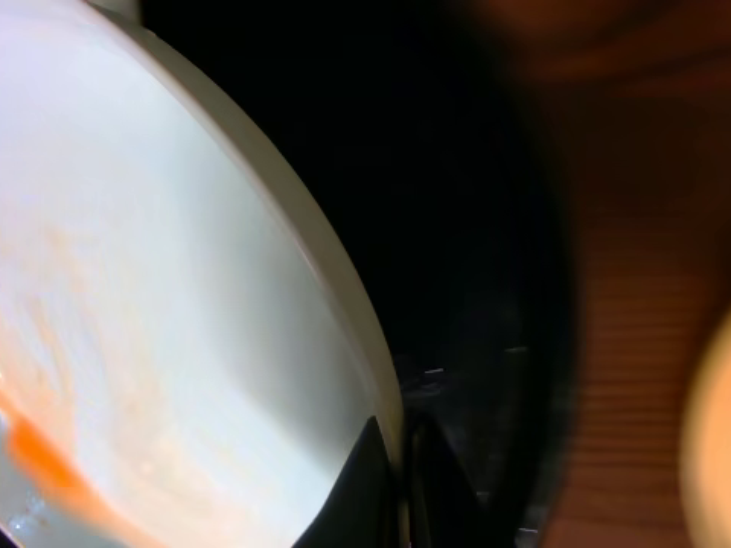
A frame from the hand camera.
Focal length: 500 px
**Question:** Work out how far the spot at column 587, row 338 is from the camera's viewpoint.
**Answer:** 18.2 centimetres.

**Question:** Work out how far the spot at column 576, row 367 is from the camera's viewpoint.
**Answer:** 18.3 centimetres.

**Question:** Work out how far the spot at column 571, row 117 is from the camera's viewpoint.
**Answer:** 17.7 centimetres.

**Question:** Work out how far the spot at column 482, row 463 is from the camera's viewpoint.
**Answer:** 18.7 centimetres.

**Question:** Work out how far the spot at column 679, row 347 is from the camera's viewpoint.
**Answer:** 17.8 centimetres.

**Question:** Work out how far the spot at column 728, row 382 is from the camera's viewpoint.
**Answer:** 17.4 centimetres.

